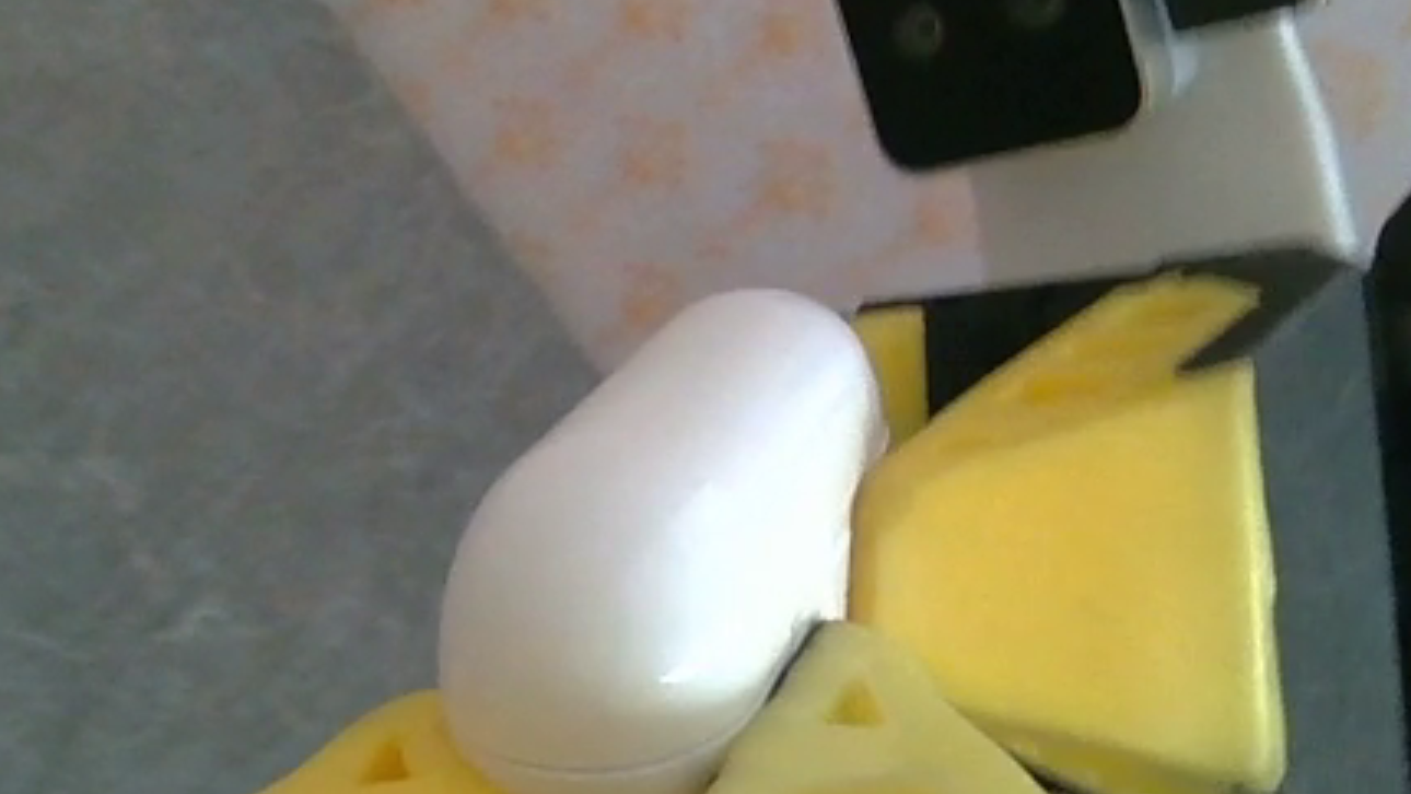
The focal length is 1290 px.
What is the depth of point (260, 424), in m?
0.573
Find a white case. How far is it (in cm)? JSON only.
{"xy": [664, 516], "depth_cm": 7.9}
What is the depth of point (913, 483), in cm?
10.5
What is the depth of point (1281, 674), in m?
0.104
